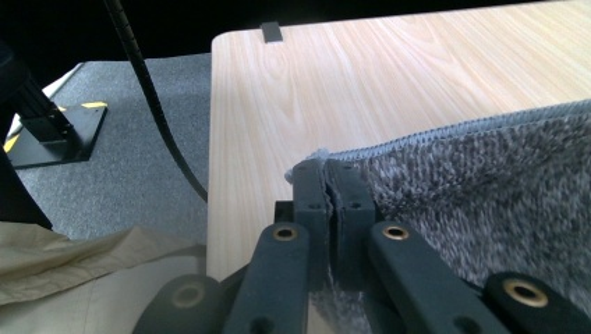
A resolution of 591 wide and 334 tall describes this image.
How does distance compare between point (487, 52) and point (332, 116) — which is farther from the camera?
point (487, 52)

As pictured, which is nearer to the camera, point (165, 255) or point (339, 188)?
point (339, 188)

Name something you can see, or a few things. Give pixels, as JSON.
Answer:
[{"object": "trailing ribbed cable", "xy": [154, 105]}]

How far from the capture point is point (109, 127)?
47.42 inches

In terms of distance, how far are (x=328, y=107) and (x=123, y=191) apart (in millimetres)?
955

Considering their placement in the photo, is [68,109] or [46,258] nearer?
[46,258]

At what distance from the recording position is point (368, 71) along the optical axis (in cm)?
31.2

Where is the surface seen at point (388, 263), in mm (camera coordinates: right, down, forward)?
(19, 20, 61)

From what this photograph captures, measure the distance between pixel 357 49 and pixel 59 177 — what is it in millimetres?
1152

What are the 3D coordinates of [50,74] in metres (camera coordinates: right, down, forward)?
(-0.927, -0.351, 1.141)

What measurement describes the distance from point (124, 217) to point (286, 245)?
103.3 centimetres

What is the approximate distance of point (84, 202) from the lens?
98.0 cm

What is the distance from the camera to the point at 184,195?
3.239 feet

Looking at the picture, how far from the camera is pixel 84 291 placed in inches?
8.92

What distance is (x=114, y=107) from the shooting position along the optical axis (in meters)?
1.278

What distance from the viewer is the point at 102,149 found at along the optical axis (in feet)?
3.704

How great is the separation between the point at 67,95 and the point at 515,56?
1.624 m

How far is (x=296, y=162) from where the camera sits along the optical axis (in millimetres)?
237
